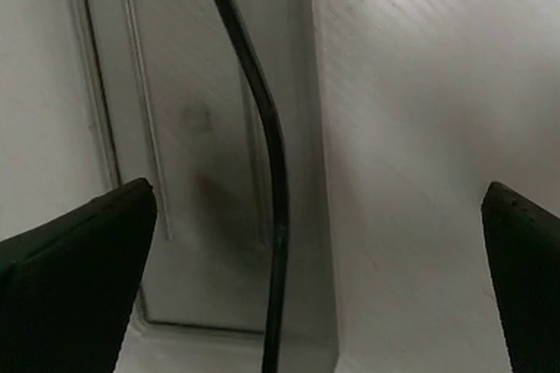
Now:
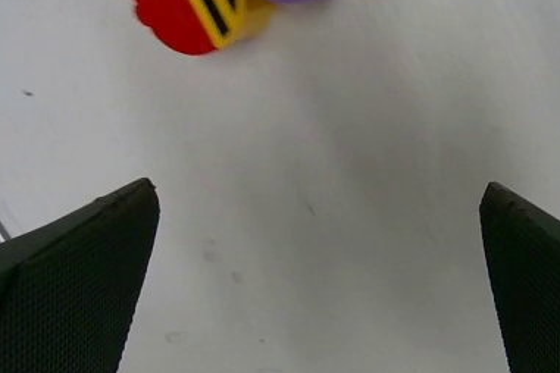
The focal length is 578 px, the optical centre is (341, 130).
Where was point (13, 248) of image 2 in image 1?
on the gripper
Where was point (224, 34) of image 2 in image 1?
out of view
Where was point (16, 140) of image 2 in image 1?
out of view
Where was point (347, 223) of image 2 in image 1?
out of view
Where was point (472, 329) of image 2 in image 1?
out of view
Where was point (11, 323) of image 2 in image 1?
on the gripper
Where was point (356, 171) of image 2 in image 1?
out of view
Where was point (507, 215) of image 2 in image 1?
on the gripper
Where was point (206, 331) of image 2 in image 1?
out of view
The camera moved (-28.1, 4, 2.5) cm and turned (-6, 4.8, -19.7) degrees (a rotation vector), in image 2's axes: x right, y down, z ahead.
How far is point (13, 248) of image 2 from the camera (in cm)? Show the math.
Same point in image 1: it moves with the camera, so can't triangulate
Depth ~ 9.8 cm
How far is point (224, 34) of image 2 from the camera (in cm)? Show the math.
Same point in image 1: out of view, so can't triangulate
Depth ~ 18.9 cm
